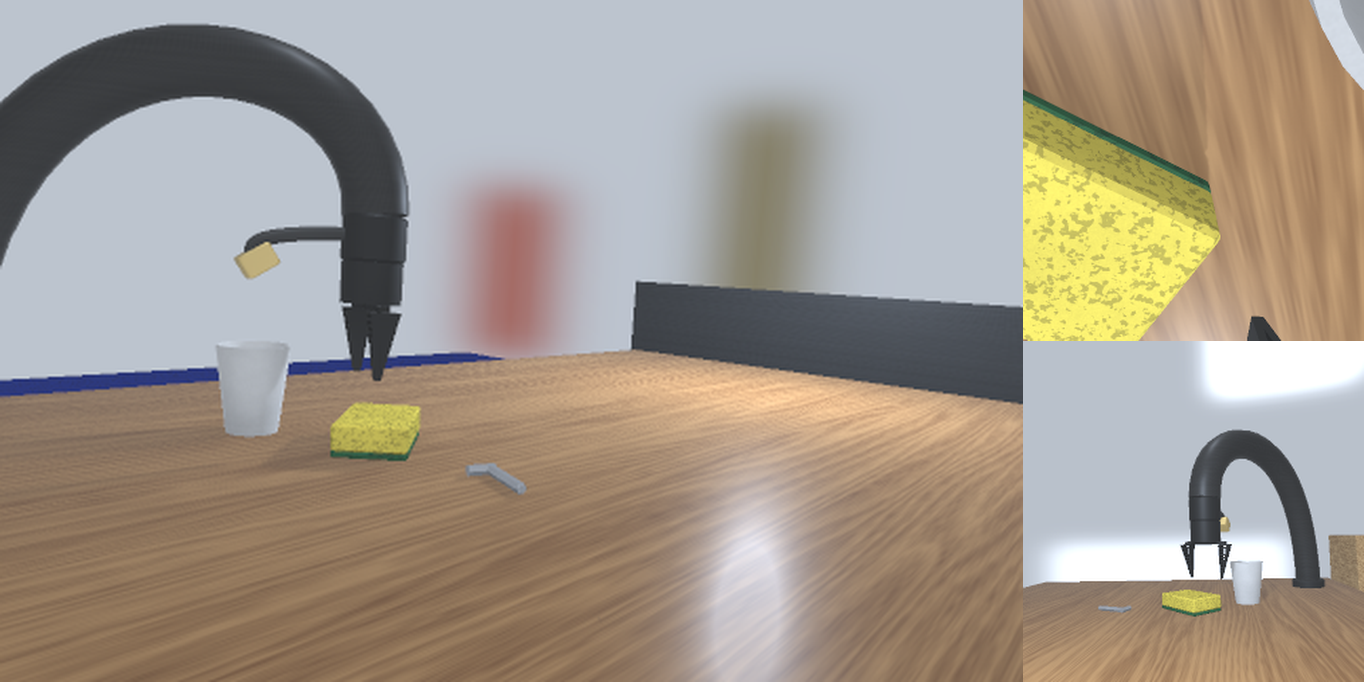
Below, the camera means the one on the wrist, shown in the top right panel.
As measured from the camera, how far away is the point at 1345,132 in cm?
18.9

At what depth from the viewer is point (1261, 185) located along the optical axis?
0.20 metres

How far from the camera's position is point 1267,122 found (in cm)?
18.5

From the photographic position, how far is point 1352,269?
0.22 metres

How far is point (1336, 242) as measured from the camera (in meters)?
0.21

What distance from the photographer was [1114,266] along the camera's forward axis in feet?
0.56

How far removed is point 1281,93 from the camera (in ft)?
0.59

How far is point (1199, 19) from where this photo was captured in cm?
16.6
